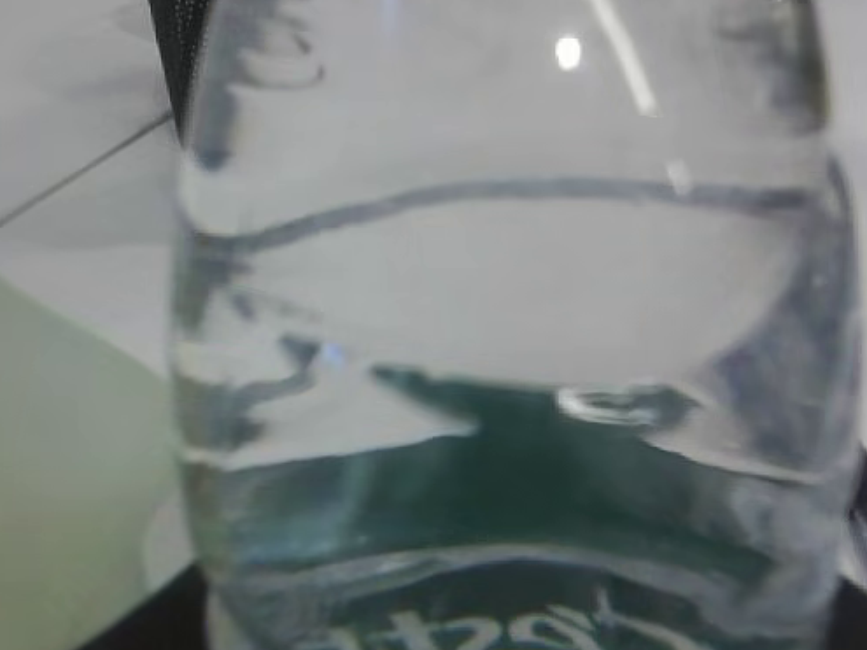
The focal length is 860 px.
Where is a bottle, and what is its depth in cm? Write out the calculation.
Pixel: (517, 293)
Endpoints: (174, 311), (857, 311)
Size in pixels = 857 − 174 = 683 px
Actual size ≈ 20.4 cm
Distance = focal length × actual size ÷ size in pixels = 860 × 20.4 ÷ 683 = 25.7 cm
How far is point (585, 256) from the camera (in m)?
0.279
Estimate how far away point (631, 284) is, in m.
0.268
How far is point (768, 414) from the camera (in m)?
0.227
